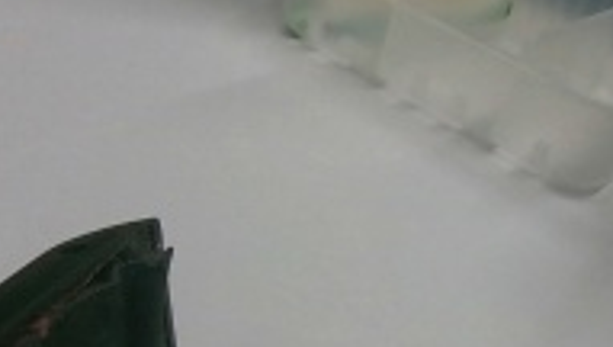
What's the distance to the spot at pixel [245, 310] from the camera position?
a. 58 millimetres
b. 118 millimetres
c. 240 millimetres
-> c
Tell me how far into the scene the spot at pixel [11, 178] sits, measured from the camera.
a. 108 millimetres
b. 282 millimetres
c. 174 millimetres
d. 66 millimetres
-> b
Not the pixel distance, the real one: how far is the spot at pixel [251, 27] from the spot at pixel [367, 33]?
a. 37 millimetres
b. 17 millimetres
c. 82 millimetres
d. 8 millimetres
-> c
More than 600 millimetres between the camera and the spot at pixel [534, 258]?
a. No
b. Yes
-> a
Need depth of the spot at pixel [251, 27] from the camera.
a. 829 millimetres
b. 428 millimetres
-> b
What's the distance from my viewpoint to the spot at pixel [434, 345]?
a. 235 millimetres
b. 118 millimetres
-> a
